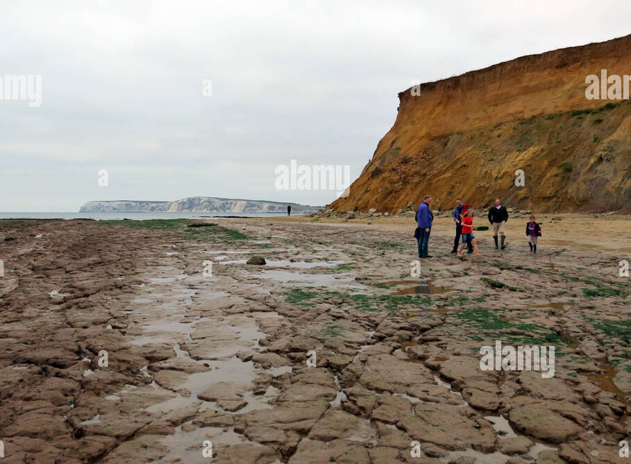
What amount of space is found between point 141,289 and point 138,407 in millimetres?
5418

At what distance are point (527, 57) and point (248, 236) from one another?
1308 inches

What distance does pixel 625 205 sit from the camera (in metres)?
25.4

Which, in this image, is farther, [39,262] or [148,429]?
[39,262]

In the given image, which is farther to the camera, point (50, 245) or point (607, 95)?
point (607, 95)

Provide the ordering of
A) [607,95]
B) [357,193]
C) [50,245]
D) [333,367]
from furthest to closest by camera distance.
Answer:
[357,193] → [607,95] → [50,245] → [333,367]

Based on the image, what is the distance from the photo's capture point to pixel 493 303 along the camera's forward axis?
7279 millimetres

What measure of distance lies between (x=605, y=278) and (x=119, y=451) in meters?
9.51

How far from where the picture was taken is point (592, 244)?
1479cm

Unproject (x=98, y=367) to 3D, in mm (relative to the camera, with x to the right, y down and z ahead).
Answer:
(-2269, 1402, 4608)

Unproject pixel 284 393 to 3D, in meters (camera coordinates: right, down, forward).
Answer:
(-0.28, 1.45, 4.01)

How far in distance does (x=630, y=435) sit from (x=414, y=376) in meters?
1.76

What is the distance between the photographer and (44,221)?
180ft

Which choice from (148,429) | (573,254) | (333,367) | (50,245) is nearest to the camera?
(148,429)

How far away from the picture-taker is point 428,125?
153 feet

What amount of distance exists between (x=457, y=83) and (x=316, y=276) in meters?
42.2

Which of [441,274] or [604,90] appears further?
[604,90]

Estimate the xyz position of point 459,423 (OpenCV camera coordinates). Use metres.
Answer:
(1.10, 1.47, 3.44)

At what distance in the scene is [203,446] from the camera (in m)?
3.06

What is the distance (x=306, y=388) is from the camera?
4118mm

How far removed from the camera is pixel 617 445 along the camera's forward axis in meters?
3.06

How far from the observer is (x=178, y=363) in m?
4.74

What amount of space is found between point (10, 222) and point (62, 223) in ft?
31.7
